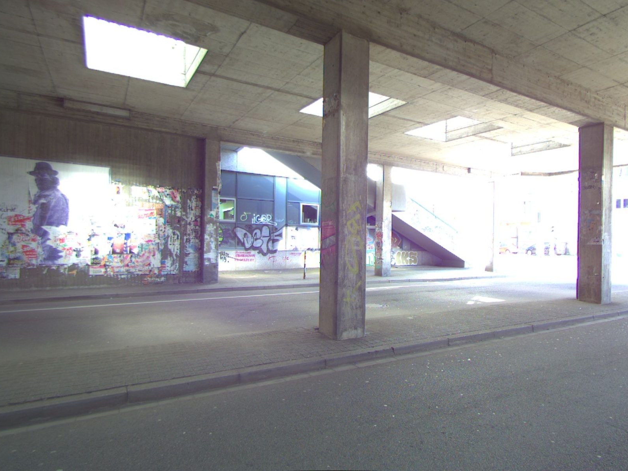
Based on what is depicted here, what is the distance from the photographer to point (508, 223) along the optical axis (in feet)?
176

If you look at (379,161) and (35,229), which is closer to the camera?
(35,229)

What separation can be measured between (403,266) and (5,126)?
15.4 m

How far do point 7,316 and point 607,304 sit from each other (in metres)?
11.8

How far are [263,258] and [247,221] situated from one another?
1.73 metres

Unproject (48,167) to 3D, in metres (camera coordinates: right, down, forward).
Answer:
(-7.03, -1.74, 10.76)

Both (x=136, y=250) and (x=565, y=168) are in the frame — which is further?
(x=565, y=168)

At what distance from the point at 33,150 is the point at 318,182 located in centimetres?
905

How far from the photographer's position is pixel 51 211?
10.8m

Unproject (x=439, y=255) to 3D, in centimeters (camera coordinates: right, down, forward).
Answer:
(731, 112, 2199)

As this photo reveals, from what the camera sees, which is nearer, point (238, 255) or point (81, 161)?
point (81, 161)

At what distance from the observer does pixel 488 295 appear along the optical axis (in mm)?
9976

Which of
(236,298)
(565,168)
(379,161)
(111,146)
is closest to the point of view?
(236,298)

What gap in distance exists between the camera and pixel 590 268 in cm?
869

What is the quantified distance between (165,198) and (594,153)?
11.6 meters

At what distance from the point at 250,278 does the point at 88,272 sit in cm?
465

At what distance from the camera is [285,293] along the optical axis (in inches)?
405

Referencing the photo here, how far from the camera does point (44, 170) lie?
10706 mm

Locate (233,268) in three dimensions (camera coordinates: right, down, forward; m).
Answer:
(-3.35, 1.33, 16.43)

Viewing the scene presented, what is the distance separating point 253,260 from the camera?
17.1m

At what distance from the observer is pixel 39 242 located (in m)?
10.7

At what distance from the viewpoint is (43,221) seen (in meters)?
10.7

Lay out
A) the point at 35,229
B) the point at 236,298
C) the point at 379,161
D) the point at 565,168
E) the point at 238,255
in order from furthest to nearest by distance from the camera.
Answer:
the point at 565,168
the point at 238,255
the point at 379,161
the point at 35,229
the point at 236,298
